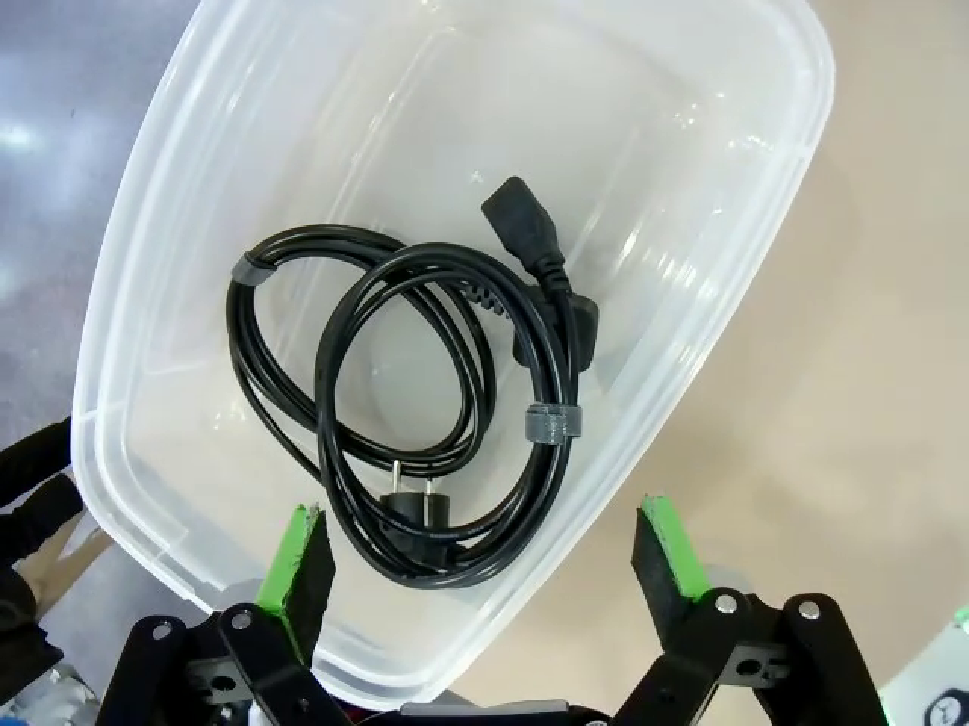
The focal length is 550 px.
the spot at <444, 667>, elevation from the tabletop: 11.4 cm
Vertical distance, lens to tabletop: 27.7 cm
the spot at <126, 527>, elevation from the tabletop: 11.5 cm
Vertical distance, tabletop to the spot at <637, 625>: 0.0 cm
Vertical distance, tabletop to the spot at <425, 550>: 8.1 cm
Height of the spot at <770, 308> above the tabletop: 0.0 cm
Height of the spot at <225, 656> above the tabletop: 21.8 cm
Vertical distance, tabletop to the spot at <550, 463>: 10.0 cm
